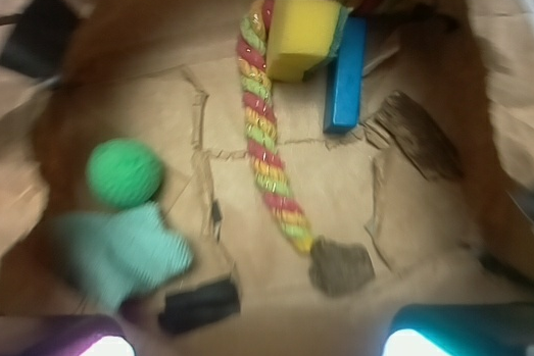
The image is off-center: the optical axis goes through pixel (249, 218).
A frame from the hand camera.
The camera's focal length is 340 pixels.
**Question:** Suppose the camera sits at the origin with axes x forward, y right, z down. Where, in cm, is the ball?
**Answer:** (18.9, -7.0, -2.7)

